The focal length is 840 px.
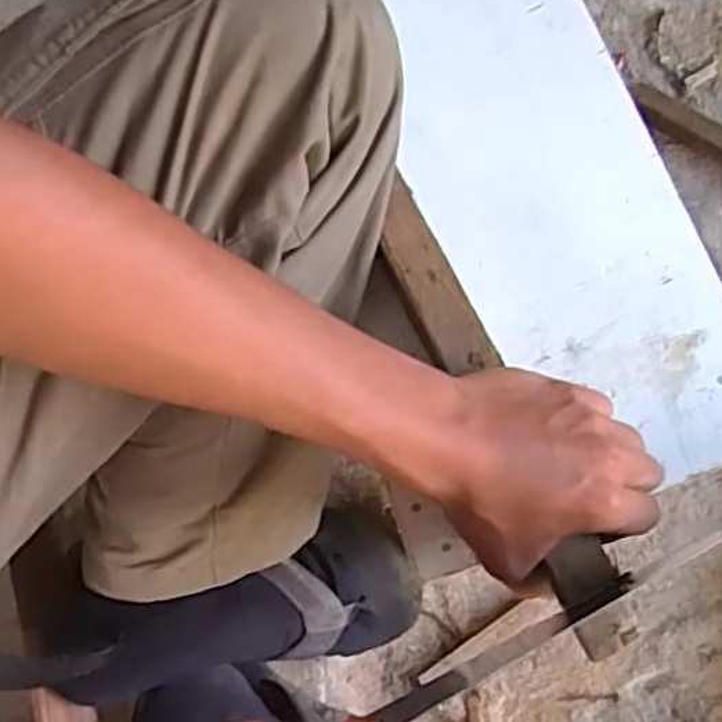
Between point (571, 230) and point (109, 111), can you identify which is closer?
point (109, 111)

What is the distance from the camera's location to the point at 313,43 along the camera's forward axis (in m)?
0.34

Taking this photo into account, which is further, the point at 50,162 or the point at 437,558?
the point at 437,558

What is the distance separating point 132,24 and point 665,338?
318 mm

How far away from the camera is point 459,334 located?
436 mm

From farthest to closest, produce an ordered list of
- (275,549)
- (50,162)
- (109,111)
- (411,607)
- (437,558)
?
(411,607)
(275,549)
(437,558)
(109,111)
(50,162)

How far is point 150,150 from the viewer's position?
35.7 cm

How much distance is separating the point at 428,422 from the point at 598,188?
220 millimetres

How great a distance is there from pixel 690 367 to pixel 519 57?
22.6 cm

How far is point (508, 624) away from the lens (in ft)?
2.23

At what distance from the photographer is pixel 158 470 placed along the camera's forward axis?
47.6 centimetres

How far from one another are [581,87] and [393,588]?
16.28 inches

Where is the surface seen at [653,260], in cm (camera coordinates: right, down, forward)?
(17.4, -6.0, 48.2)

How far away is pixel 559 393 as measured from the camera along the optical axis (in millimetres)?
407

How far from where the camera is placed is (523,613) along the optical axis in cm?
67.9

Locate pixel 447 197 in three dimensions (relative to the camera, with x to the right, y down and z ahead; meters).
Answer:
(0.054, -0.100, 0.511)

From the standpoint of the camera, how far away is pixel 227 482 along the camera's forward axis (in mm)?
491

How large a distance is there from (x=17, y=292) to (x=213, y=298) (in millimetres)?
62

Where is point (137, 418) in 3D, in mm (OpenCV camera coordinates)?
(-109, 28, 435)

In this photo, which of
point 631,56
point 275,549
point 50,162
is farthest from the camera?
point 631,56

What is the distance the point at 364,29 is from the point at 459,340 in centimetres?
16.1

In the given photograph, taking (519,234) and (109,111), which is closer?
(109,111)

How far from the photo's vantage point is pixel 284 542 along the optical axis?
0.56 meters
